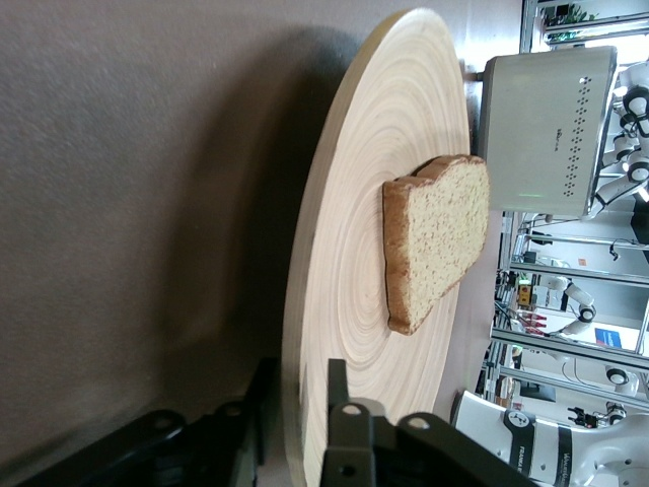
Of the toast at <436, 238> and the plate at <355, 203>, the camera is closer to the plate.
